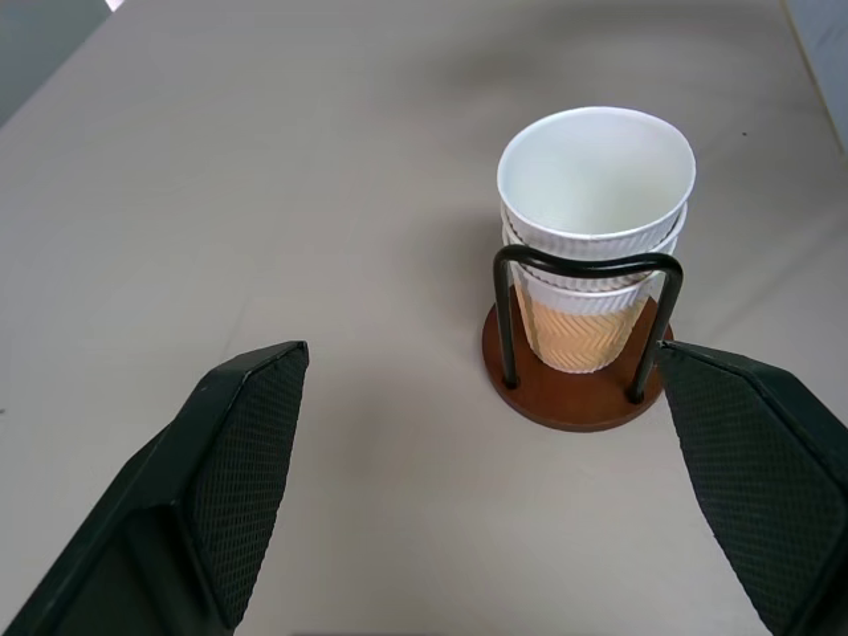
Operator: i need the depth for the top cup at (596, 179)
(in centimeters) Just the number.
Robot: 23.6
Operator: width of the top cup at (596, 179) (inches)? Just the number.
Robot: 2.9
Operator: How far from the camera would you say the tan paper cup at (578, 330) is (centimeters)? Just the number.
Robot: 23.0
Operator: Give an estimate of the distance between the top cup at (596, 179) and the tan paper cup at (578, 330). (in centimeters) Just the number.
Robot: 7.0
